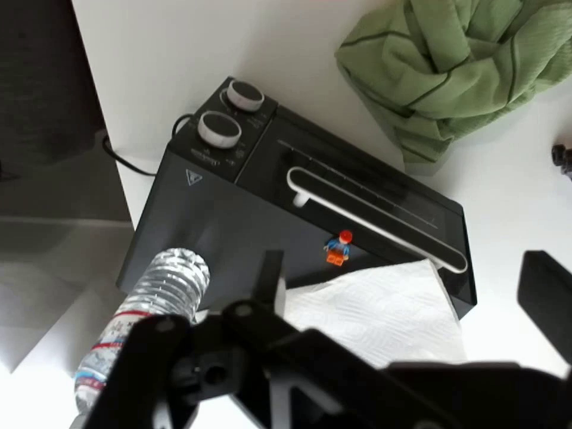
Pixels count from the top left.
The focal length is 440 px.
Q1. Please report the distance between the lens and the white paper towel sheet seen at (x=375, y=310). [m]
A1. 0.465m

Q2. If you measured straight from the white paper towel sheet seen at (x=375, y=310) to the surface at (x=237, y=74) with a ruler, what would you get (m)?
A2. 0.339m

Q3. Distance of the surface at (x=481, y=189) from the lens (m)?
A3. 0.592m

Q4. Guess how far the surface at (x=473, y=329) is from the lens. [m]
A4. 0.726m

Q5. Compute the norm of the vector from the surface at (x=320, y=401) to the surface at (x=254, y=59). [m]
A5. 0.526m

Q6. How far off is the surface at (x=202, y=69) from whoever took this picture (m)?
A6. 0.572m

